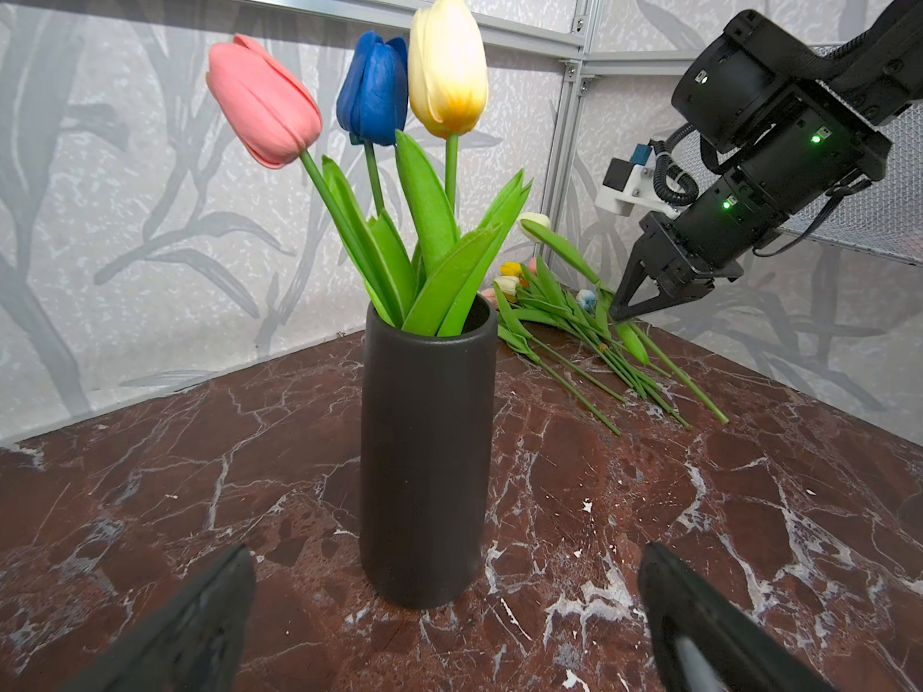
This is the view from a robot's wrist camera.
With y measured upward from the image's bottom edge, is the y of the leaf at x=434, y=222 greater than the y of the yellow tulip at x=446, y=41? no
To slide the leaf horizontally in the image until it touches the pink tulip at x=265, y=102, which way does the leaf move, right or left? left
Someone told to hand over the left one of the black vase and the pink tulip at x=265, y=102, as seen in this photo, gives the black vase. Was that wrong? yes
